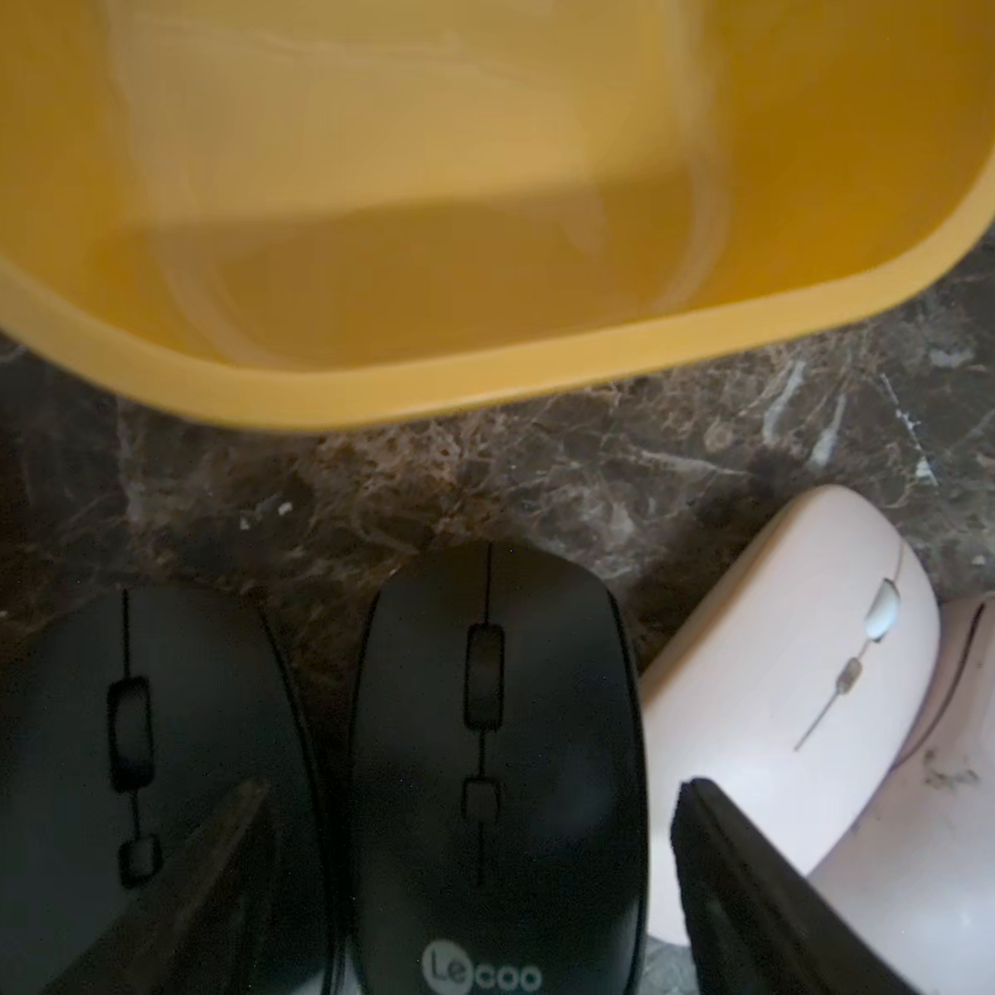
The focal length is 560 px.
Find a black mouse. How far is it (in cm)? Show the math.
Location: (497, 844)
Edge pixels: (351, 769), (643, 769)
Size in the image = 643 − 351 = 292 px
Physical size ≈ 5.3 cm
Depth = focal length × physical size / size in the image = 560 × 5.3 / 292 = 10.2 cm
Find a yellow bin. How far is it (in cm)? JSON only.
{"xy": [293, 212], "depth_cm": 12.4}
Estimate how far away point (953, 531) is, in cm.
16.1
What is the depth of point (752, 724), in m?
0.119
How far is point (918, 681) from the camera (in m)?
0.131
